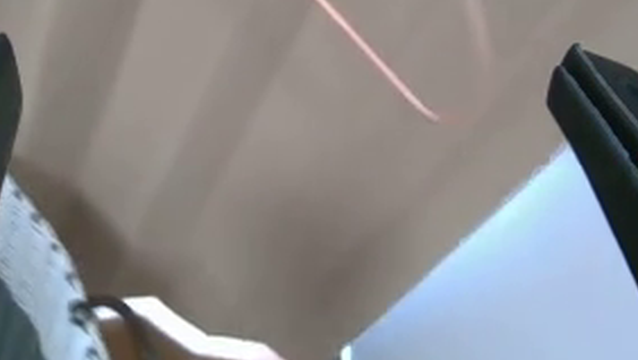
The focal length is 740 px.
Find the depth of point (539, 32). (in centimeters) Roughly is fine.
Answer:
Maybe 79 centimeters.
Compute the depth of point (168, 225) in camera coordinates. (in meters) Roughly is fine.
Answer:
1.02 meters.
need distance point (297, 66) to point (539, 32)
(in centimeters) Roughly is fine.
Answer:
Close to 26 centimeters.
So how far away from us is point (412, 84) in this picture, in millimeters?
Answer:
About 845 millimeters from the camera.
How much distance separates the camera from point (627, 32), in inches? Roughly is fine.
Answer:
31 inches, roughly.
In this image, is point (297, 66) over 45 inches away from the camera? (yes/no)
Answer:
no
